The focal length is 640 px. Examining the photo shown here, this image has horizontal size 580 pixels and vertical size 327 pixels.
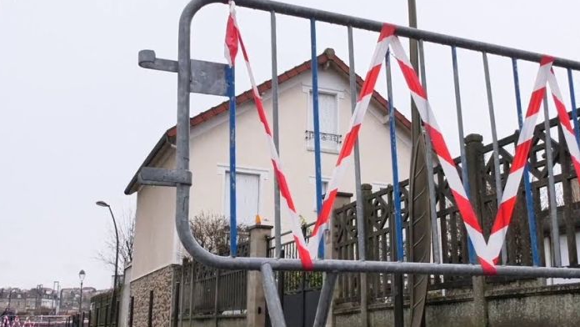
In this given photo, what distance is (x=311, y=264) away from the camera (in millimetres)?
2557

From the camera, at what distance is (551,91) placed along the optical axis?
11.3ft

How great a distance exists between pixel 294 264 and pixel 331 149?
1831 cm

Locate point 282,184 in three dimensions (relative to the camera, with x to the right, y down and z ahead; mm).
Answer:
(-35, 96, 2864)

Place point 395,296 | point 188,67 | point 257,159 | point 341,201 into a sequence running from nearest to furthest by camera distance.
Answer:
point 188,67 → point 395,296 → point 341,201 → point 257,159

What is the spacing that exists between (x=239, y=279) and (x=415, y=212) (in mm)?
8037

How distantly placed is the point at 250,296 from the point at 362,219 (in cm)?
1054

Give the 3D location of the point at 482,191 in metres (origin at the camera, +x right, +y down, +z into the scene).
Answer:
(2.06, 0.30, 6.75)

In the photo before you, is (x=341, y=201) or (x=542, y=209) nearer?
(x=542, y=209)

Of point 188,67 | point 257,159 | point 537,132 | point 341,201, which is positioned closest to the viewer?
point 188,67

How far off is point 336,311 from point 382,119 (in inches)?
513

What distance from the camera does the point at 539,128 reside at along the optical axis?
5.59 meters

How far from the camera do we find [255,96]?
113 inches

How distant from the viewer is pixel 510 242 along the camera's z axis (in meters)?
6.52

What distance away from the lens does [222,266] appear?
251 cm

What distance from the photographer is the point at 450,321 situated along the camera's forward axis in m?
7.11

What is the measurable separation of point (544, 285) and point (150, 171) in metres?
4.61

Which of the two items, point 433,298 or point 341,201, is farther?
point 341,201

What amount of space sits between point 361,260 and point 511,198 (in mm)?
888

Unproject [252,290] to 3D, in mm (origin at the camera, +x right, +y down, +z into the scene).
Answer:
(-766, 2631, 13103)

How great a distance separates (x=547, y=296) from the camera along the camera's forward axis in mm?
5779

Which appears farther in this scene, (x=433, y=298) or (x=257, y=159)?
(x=257, y=159)

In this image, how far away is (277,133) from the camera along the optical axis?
2.91 meters
